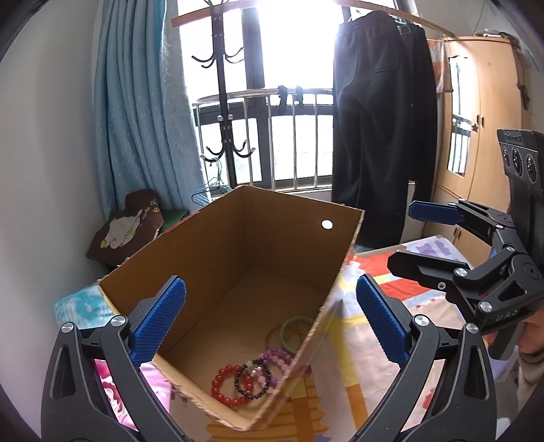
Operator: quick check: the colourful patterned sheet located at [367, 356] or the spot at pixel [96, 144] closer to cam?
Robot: The colourful patterned sheet located at [367, 356] is nearer the lens.
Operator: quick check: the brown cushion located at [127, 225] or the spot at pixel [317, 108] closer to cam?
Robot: The brown cushion located at [127, 225] is nearer the lens.
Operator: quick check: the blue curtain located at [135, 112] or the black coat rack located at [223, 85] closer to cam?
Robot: The black coat rack is nearer the lens.
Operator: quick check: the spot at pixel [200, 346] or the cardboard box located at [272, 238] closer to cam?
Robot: The spot at pixel [200, 346] is nearer the lens.
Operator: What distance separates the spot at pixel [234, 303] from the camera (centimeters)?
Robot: 40.8 cm, roughly.
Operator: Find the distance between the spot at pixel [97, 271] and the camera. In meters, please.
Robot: That's 0.778 m.
